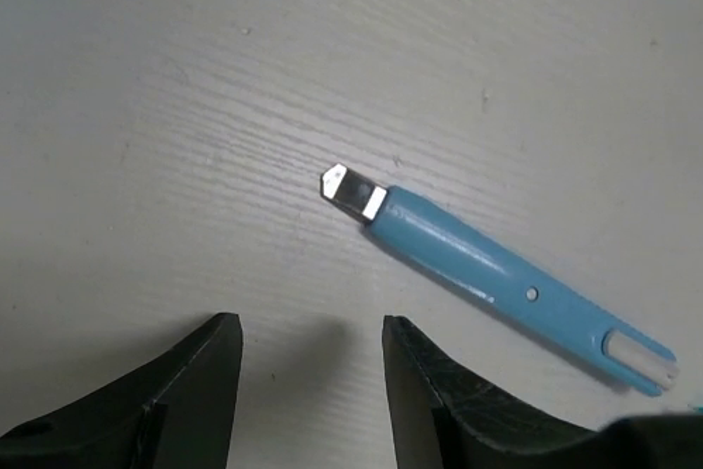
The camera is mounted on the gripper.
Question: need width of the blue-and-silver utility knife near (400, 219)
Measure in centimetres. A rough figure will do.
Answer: 2 cm

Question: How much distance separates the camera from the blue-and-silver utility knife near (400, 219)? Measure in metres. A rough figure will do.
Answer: 0.16 m

